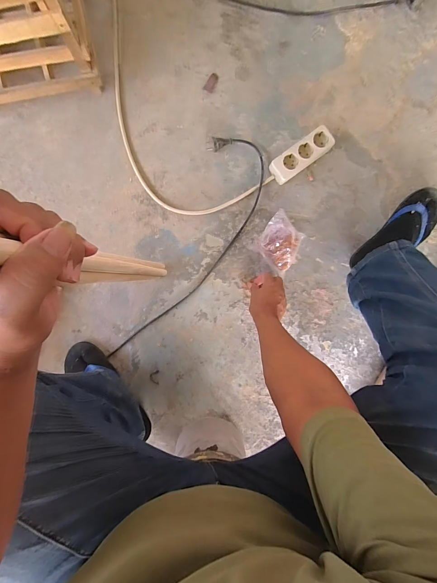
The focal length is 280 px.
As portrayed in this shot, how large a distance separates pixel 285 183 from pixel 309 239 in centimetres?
15.7

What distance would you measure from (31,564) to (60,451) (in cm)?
11.0

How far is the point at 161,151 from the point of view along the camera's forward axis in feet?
2.266

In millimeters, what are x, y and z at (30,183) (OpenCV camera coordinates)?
(-464, -267, 681)

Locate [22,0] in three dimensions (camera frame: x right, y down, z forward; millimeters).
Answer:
(-306, -455, 433)

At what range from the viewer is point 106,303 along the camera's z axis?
70.1 centimetres

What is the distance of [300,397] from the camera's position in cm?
36.8

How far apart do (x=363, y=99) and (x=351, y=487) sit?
0.844m

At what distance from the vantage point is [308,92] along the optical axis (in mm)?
699

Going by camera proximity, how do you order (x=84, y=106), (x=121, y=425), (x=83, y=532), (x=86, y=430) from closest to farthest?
(x=83, y=532) < (x=86, y=430) < (x=121, y=425) < (x=84, y=106)

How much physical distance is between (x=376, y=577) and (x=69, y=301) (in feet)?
2.339

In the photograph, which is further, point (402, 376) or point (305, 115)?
point (305, 115)

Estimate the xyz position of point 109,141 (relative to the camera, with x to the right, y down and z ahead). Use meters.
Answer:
(-0.269, -0.369, 0.682)

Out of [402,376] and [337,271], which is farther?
[337,271]

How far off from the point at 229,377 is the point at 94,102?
756 mm

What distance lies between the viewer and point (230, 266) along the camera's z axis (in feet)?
2.329

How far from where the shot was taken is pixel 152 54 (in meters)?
0.680

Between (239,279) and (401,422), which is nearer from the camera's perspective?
(401,422)

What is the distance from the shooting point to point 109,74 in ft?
2.181

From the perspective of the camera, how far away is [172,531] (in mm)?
251

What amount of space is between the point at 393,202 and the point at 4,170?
979 mm

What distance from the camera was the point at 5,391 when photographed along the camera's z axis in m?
0.211

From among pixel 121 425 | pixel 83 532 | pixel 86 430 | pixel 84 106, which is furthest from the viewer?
pixel 84 106
